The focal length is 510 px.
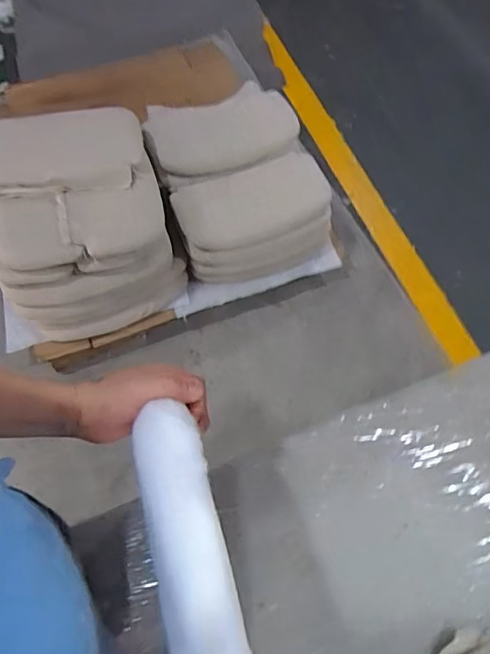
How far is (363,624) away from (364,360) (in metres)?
1.03

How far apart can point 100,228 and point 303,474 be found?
2.731ft

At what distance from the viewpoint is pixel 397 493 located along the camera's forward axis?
0.71m

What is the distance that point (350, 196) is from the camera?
1.98 m

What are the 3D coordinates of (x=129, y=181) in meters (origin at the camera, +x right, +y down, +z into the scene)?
(-0.294, -0.372, 1.277)

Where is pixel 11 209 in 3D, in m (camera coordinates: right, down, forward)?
(-0.591, -0.297, 1.247)

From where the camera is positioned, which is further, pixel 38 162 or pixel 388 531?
pixel 38 162

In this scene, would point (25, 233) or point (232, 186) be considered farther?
point (232, 186)

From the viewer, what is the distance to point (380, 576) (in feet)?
2.16

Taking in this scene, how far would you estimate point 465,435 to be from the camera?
2.456 ft

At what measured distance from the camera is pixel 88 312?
1.35 m

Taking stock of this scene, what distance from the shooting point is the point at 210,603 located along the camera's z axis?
398 mm

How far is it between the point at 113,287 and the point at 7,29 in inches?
70.81

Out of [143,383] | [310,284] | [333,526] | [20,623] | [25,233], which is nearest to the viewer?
[20,623]

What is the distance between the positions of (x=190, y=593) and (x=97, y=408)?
0.18 meters

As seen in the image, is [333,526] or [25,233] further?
[25,233]

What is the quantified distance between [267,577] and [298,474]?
0.13 metres

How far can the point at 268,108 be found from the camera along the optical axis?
1527 millimetres

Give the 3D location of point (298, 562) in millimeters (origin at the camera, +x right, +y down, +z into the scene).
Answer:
(67, 298, 658)

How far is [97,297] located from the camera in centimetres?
133.2

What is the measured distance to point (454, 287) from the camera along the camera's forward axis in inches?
91.78

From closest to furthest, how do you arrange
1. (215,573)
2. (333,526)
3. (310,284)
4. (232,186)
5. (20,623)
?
1. (20,623)
2. (215,573)
3. (333,526)
4. (232,186)
5. (310,284)

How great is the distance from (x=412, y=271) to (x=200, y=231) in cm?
82.6
